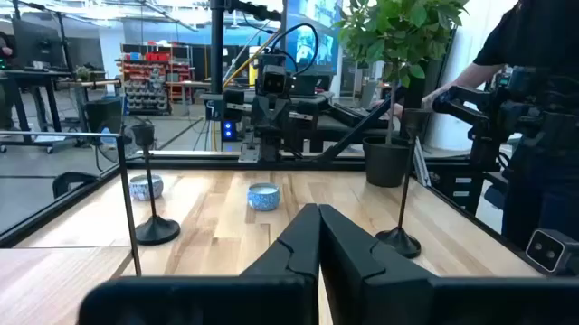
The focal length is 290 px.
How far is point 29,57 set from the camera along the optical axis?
301.5 cm

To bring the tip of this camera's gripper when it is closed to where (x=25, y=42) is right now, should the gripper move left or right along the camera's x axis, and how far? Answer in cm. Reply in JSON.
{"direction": "left", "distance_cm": 274.5}

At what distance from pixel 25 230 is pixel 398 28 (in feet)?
2.51

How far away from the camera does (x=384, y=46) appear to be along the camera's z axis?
591mm

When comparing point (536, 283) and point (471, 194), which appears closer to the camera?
point (536, 283)

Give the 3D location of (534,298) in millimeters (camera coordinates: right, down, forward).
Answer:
(30, 16, 36)

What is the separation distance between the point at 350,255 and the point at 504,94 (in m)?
0.81

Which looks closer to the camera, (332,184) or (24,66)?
(332,184)

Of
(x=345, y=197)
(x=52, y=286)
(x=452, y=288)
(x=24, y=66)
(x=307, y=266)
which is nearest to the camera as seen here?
(x=452, y=288)

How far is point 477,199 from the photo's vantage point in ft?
2.65

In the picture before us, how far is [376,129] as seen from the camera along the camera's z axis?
865mm

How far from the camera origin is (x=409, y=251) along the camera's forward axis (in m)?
0.48

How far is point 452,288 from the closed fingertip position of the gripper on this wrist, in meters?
0.07

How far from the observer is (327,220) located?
0.294ft

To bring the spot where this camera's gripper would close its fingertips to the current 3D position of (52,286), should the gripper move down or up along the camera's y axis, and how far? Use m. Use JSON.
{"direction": "down", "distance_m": 0.134}

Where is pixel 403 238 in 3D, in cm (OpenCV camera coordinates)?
(18.7, 12.5, 49.4)

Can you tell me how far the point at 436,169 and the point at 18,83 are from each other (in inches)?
157.88

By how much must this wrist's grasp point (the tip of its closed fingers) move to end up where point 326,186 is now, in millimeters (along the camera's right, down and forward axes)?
(75, 36, 630)

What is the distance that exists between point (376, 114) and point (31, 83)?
3.85m

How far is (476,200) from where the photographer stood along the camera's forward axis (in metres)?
0.81

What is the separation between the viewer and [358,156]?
0.91 metres

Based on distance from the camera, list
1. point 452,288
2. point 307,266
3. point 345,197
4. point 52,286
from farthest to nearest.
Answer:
point 345,197 → point 52,286 → point 307,266 → point 452,288

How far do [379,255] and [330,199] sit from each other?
0.61 meters

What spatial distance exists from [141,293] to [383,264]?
47 millimetres

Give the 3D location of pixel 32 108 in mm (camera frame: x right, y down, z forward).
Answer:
(-2823, -608, 3148)

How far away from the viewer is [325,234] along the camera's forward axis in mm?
86

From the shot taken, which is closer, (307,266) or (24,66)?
(307,266)
